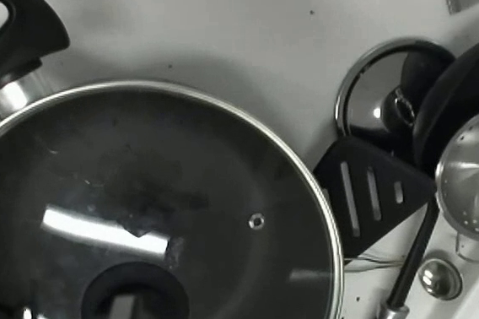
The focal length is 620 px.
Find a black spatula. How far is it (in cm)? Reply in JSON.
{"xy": [377, 187], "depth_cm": 41.7}
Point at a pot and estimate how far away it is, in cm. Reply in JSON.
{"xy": [126, 186], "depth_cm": 40.7}
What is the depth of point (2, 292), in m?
0.44
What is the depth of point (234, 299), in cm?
43.4
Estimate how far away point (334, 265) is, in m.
0.37
